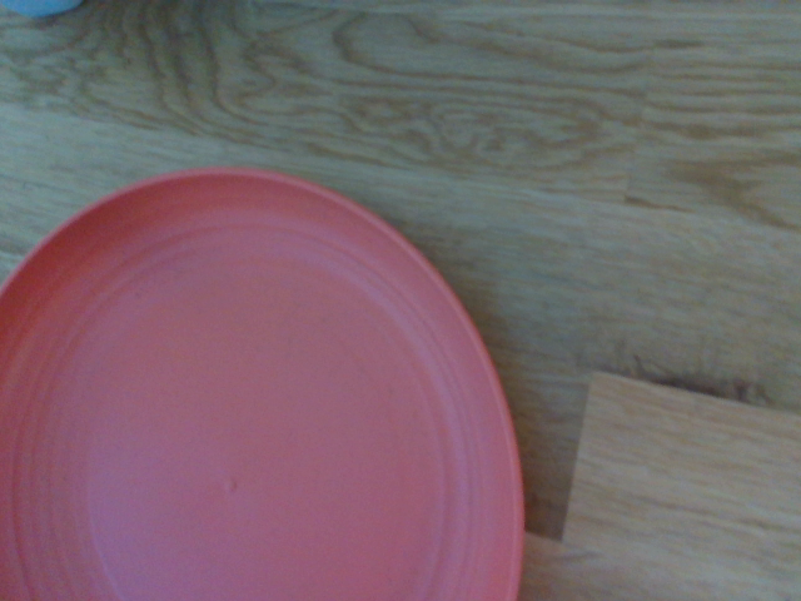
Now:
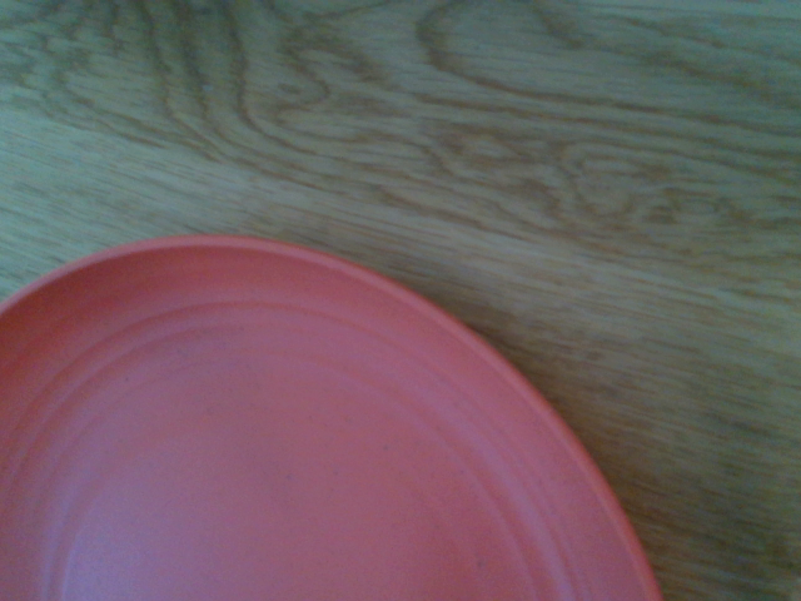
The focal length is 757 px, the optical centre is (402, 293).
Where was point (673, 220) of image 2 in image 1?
[502, 148]
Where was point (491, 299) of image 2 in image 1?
[389, 212]
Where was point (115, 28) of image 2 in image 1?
[125, 49]
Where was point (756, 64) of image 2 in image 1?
[547, 45]
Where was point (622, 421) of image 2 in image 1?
[477, 282]
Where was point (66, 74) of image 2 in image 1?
[89, 84]
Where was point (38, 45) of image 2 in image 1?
[67, 66]
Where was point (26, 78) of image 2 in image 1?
[59, 89]
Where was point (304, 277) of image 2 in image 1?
[261, 201]
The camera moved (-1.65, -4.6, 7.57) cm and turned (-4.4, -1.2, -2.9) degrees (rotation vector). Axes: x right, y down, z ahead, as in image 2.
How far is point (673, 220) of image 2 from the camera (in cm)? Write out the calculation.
Match in image 1: (502, 148)
Lens distortion: small
With the camera's turn undone = (502, 148) rotated by (4.4, 1.2, 2.9) degrees = (529, 92)
Disparity in x = 529 - 673 = -144 px
Pixels from centre = 529 - 402 = 127 px
Depth = (focal length * move right - pixels from centre * move ahead) / disparity = (757 * (-1.65) - 127 * 7.57) / (-144) = (-1249.05 - 961.39) / (-144) = -2210.44 / (-144) = 15.4 cm
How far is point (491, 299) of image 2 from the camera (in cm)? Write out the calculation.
Match in image 1: (389, 212)
Lens distortion: small
With the camera's turn undone = (389, 212) rotated by (4.4, 1.2, 2.9) degrees = (410, 152)
Disparity in y = 152 - 299 = -147 px
Pixels from centre = 152 - 293 = -141 px
Depth = (focal length * move down - pixels from centre * move ahead) / disparity = (757 * (-4.6) - (-141) * 7.57) / (-147) = (-3482.2 - (-1067.37)) / (-147) = -2414.83 / (-147) = 16.4 cm
